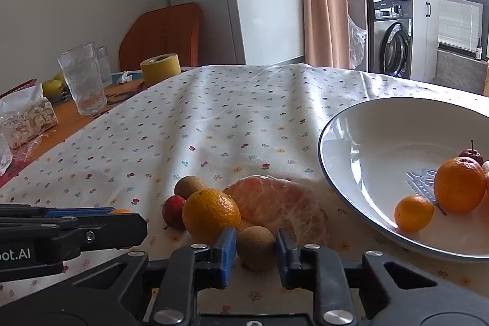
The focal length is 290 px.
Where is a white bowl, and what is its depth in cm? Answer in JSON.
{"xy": [381, 150], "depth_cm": 24.5}
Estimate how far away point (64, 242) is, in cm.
8.7
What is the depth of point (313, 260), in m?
0.10
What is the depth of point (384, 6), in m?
1.40
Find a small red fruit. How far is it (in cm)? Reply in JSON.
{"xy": [173, 206], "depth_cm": 20.2}
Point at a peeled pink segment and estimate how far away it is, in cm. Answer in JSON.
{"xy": [272, 203], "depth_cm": 20.0}
